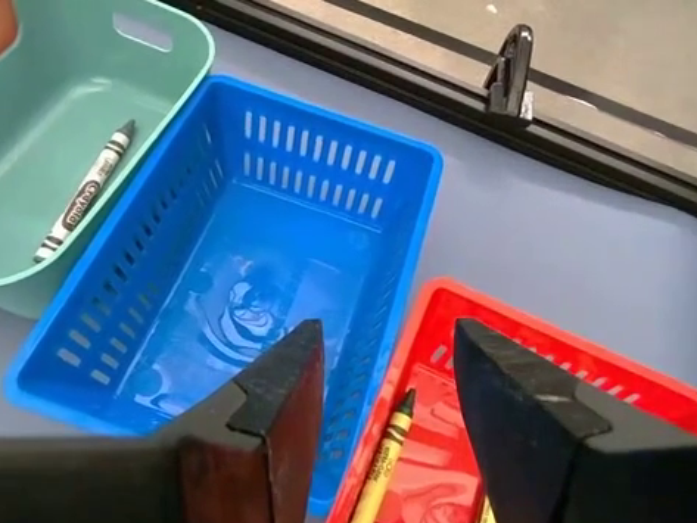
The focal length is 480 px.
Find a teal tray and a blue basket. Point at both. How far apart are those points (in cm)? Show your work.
Teal tray: at (11, 164), depth ≈ 24.0 cm
Blue basket: at (232, 280), depth ≈ 22.9 cm
Offset across the image ≈ 12.9 cm
Depth offset = 24.0 − 22.9 = 1.1 cm
Total distance = √(offset across the image² + depth offset²) = √(12.9² + 1.1²) = 12.9 cm
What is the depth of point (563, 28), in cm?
178.4
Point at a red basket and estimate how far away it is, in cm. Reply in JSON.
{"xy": [431, 463], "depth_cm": 20.2}
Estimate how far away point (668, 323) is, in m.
0.252
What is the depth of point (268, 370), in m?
0.078
